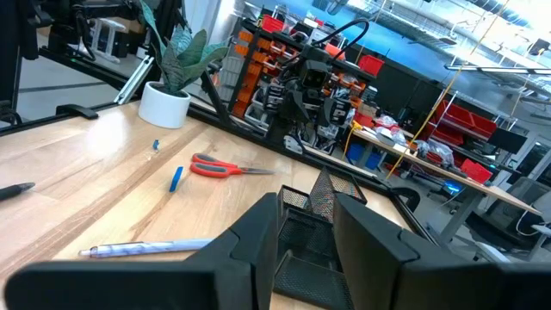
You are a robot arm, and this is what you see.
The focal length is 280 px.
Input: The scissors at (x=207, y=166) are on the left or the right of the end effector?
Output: left
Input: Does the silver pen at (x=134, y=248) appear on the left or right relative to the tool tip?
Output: left
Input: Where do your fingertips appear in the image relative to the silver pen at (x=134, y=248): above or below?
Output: above
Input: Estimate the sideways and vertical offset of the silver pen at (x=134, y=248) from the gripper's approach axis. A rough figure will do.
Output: 153 mm to the left and 127 mm down
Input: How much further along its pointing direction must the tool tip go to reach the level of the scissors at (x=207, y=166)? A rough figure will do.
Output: 362 mm
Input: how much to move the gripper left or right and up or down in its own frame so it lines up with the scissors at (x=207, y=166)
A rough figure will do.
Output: 135 mm to the left and 136 mm down
